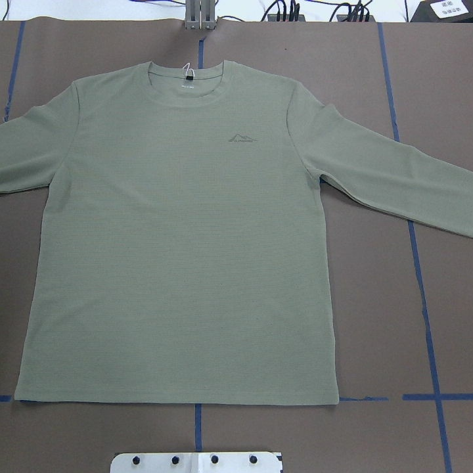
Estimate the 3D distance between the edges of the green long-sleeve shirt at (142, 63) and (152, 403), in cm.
68.5
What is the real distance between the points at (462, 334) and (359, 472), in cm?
29.5
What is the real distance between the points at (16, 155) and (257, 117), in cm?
48.9
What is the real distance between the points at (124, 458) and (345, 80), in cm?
84.7
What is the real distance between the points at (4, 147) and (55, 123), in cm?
11.1
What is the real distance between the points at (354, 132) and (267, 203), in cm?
24.5
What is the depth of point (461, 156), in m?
0.930
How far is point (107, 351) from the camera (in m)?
0.782
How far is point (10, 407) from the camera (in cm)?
75.0
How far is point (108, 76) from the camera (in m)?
0.981
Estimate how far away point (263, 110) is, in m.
0.956
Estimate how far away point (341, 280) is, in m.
0.830
